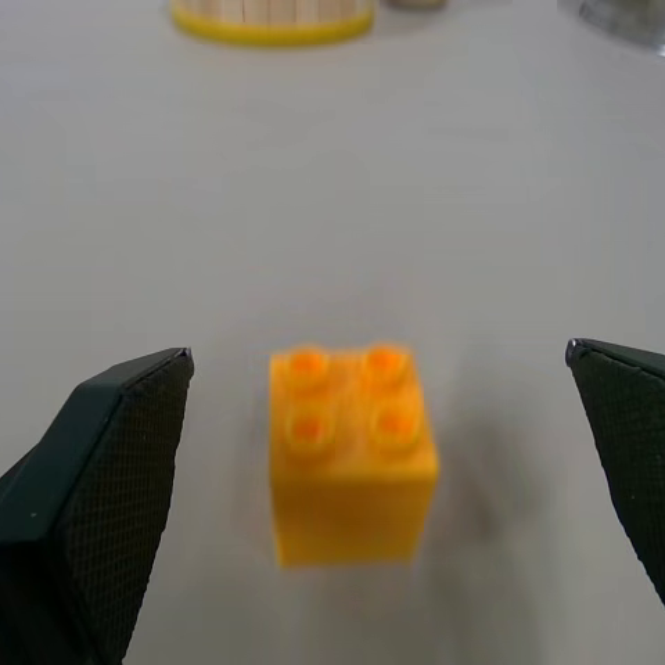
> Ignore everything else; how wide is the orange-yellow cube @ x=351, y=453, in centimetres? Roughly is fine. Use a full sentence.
For the orange-yellow cube @ x=351, y=453, the width is 3 centimetres.
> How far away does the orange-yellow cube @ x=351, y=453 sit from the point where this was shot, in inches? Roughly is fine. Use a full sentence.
The distance from the camera to the orange-yellow cube @ x=351, y=453 is 4 inches.
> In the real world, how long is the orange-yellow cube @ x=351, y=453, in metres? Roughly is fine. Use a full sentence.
The span of the orange-yellow cube @ x=351, y=453 along its longest direction is 0.05 metres.
